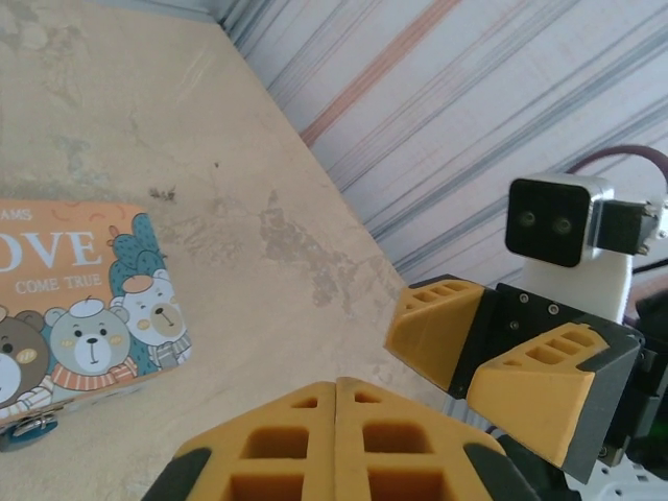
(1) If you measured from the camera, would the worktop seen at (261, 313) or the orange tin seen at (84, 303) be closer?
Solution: the orange tin
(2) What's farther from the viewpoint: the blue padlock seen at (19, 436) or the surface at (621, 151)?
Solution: the surface at (621, 151)
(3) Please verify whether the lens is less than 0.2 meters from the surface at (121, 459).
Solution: no
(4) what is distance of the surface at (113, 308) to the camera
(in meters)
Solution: about 0.261 meters
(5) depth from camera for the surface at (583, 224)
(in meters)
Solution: about 0.187 meters
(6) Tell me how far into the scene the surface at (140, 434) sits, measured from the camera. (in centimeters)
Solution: about 30.2 centimeters
